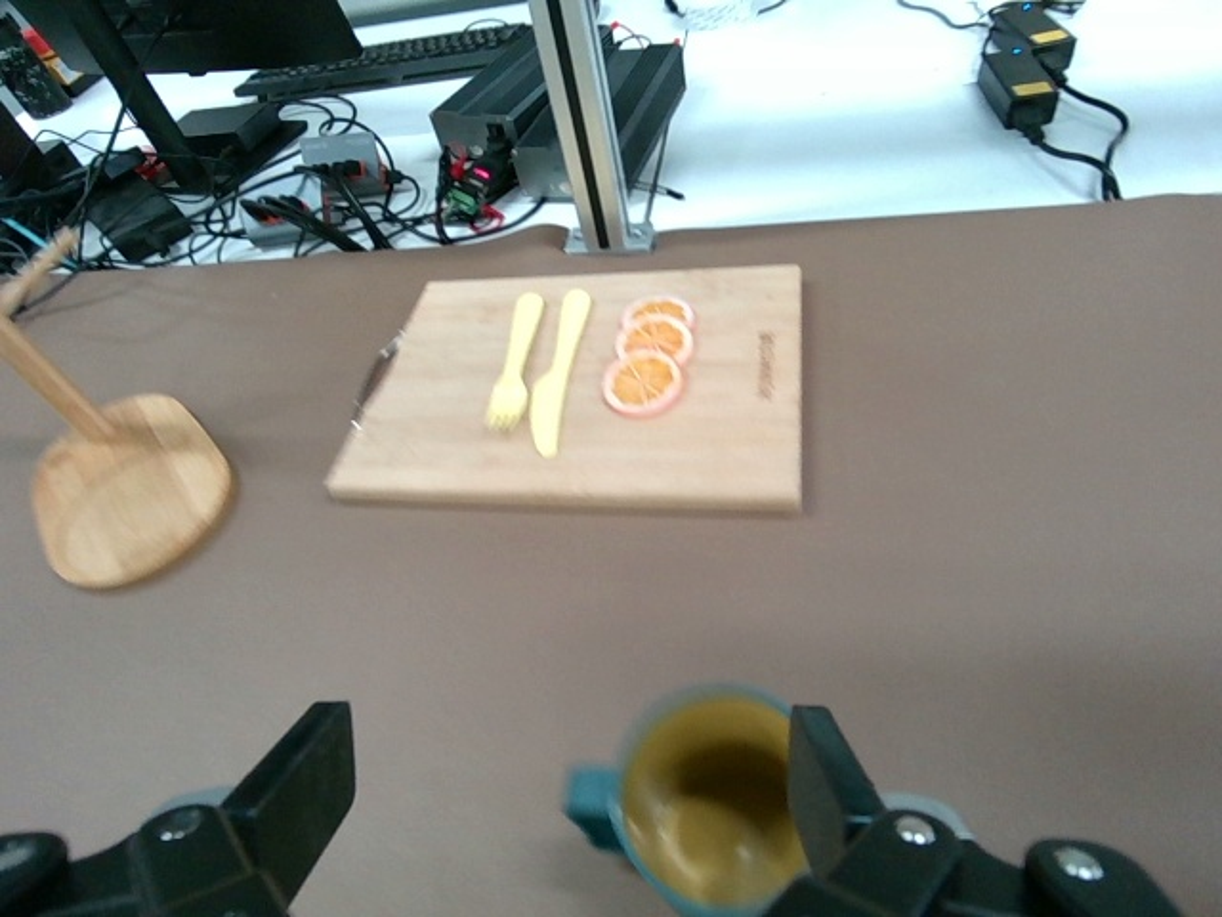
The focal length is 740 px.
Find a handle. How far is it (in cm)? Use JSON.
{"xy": [589, 805], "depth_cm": 30.2}
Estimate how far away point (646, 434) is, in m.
0.504
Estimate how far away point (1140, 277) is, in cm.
54.0
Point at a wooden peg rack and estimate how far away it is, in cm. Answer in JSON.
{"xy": [125, 488], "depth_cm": 57.4}
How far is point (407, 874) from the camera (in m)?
0.362
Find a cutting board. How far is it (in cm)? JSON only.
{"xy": [575, 461], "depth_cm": 50.0}
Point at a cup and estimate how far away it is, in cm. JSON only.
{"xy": [707, 824], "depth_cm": 31.2}
